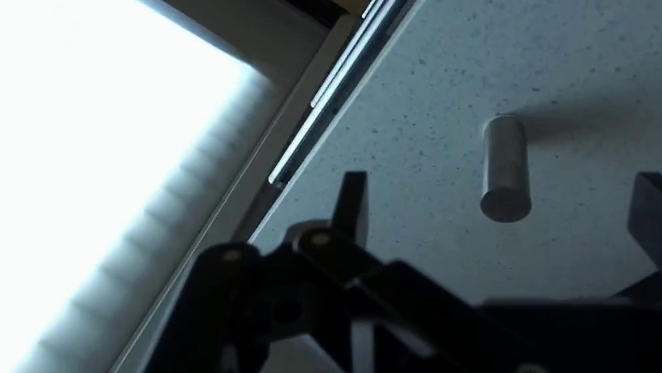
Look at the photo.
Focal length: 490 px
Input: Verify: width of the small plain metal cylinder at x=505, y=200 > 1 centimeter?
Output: yes
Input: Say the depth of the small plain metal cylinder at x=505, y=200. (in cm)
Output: 31.0
